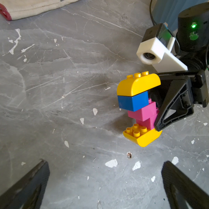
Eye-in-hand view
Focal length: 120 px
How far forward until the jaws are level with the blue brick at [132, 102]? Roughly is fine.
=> Still 8 centimeters.
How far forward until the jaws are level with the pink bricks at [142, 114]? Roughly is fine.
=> Still 8 centimeters.
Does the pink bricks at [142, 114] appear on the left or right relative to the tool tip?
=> Right, as far as I can tell.
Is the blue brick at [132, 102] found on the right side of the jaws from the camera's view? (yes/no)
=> Yes.
